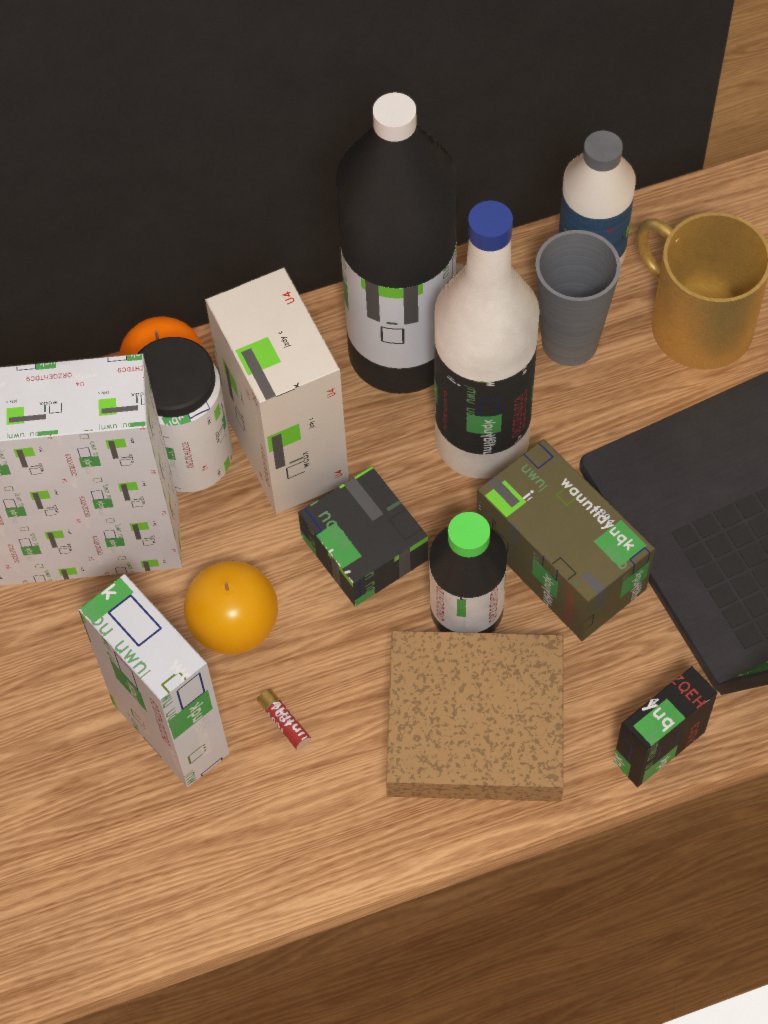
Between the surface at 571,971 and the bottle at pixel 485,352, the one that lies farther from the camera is the surface at 571,971.
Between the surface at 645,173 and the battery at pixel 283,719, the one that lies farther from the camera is the surface at 645,173.
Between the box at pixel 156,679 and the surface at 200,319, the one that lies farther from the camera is the surface at 200,319.
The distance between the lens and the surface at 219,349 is 1.56 m.
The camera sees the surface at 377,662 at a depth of 1.58 m.
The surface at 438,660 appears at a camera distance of 1.55 m.
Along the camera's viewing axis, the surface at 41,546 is 1.57 m out.
